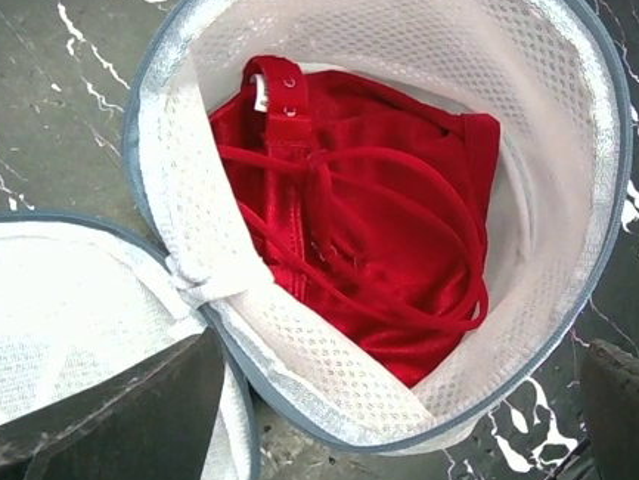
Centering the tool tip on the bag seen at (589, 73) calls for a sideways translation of 57 millimetres to the right.
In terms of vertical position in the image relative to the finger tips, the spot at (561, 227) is further up.
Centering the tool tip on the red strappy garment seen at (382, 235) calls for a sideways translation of 8 millimetres to the left.
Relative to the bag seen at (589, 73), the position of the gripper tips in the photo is lower.
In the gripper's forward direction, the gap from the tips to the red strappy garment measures 101 millimetres.
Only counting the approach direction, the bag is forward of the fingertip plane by 90 millimetres.
